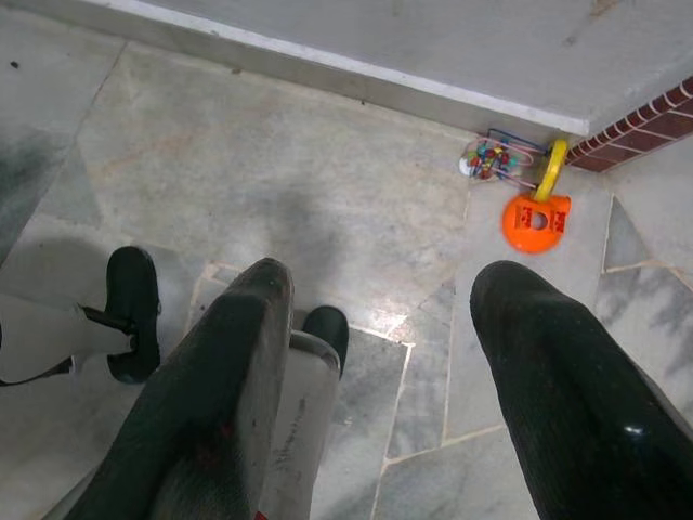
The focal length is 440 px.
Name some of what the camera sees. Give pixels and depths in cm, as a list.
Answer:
- orange toy (536, 217): 61.3 cm

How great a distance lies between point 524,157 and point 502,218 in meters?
0.093

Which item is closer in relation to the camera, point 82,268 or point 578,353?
point 578,353

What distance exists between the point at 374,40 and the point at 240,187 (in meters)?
0.284

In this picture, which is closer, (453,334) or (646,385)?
(646,385)

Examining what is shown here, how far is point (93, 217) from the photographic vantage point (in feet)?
2.163

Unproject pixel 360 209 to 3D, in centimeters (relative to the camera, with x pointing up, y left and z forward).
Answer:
(6.9, -2.4, 64.8)

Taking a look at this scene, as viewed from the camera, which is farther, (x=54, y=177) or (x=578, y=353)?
(x=54, y=177)

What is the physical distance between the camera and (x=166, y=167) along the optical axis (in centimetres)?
66.1

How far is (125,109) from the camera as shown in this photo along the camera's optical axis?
0.668 metres

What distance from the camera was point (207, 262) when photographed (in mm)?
650

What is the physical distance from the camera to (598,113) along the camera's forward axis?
20.35 inches

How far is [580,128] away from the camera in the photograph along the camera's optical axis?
1.805ft

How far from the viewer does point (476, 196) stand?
64.2cm

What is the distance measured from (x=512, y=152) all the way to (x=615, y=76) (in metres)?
0.195

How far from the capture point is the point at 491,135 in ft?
2.063

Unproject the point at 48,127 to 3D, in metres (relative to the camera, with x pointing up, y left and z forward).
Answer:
(0.198, 0.453, 0.670)

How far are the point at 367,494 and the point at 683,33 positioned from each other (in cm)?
63.6
